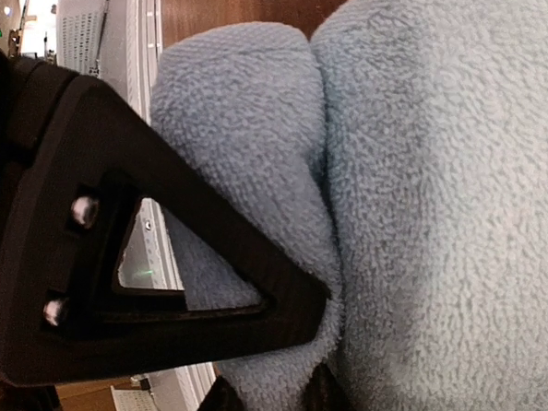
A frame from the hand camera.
Let me know the depth of the spot at x=346, y=40. Give it in inches.
2.7
In terms of distance to the camera, which is greater: the spot at x=91, y=410 or the spot at x=210, y=344?
spot at x=91, y=410
How far is the spot at x=229, y=161 from me, looking through this camera? Give it in inches.
2.6
How much distance separates the camera from the spot at x=405, y=193? Give it in inches.
2.6
How far off is the spot at x=437, y=358 from whoever took this picture? Give it in inches.
2.4
